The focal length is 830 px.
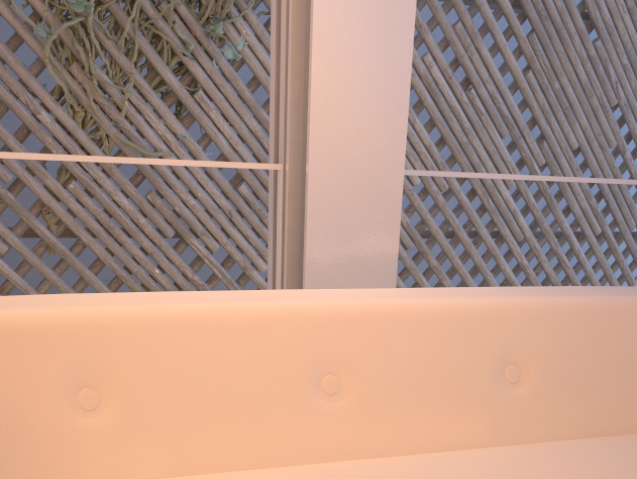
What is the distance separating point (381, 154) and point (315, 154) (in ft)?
0.33

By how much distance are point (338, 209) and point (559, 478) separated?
605 mm

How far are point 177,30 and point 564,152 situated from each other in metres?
1.65

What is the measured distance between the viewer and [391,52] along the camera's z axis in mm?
1285

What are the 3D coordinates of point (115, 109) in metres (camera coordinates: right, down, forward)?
(-0.59, -0.35, 2.71)

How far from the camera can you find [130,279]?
2.74 m

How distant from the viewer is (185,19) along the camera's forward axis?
9.20 ft

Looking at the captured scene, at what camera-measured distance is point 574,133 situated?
11.8 ft

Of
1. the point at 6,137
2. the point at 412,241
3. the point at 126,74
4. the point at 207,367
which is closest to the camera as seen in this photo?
the point at 207,367

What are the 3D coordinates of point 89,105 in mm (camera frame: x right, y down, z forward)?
(-659, -355, 2665)

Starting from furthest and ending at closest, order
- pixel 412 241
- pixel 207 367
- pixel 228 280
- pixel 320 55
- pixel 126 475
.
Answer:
1. pixel 412 241
2. pixel 228 280
3. pixel 320 55
4. pixel 207 367
5. pixel 126 475

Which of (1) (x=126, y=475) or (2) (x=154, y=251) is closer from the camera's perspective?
(1) (x=126, y=475)

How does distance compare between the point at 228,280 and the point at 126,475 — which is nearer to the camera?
the point at 126,475

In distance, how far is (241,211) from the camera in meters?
2.92

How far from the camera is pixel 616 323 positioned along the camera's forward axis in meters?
1.00

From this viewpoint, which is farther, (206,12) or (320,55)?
(206,12)

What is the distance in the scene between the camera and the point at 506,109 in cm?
341

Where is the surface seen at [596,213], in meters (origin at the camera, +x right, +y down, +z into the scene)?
(1.14, -0.09, 3.69)

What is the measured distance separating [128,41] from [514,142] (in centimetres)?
149

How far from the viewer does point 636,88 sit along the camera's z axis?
3718mm

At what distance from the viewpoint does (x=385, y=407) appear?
0.86 m

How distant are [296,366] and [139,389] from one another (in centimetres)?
16

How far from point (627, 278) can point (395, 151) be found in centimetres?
284
